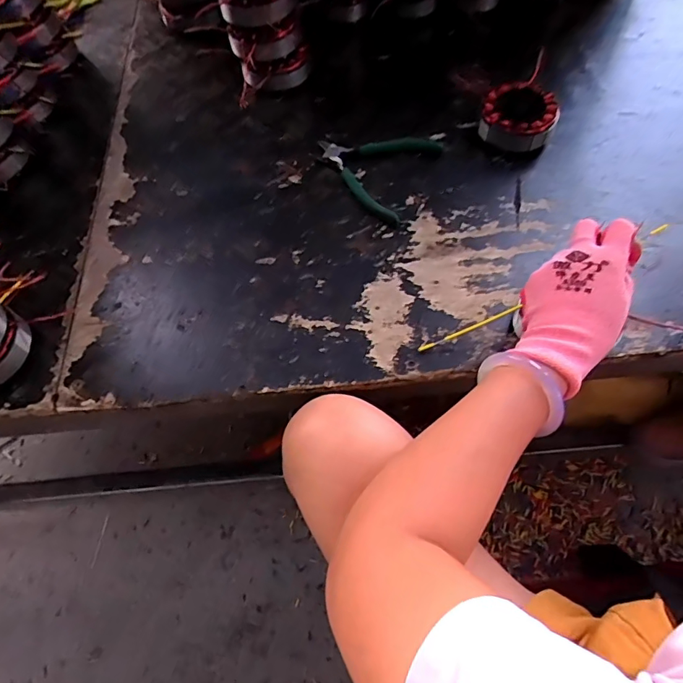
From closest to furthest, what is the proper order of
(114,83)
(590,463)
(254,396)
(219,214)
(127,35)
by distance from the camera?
(254,396)
(219,214)
(114,83)
(127,35)
(590,463)

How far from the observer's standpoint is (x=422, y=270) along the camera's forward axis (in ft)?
1.637

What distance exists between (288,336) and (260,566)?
0.595m

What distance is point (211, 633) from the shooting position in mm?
838

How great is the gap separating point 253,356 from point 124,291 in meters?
0.162

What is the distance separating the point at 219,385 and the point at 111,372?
106mm

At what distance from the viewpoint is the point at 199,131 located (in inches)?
23.80

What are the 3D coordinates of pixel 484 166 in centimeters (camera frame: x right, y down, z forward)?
(16.7, -20.5, 56.4)

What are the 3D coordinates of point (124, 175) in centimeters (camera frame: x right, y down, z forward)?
(-25.9, -19.8, 57.5)

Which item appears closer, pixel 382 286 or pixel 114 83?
pixel 382 286

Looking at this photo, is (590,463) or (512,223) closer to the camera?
(512,223)

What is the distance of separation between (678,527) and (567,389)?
29.51 inches

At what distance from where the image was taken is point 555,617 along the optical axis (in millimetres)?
435

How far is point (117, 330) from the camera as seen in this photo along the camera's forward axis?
18.75 inches

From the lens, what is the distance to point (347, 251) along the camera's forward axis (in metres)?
0.514

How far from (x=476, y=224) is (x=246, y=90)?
35.6 cm

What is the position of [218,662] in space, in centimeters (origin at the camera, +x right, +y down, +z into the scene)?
(-20.8, 54.4, 81.8)

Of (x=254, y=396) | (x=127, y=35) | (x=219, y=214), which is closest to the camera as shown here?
(x=254, y=396)

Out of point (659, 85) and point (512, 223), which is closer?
point (512, 223)

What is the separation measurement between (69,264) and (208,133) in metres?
0.234

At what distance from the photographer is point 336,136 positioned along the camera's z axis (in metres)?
0.587

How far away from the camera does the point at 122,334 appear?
0.474 m

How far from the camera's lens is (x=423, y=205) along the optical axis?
541 millimetres
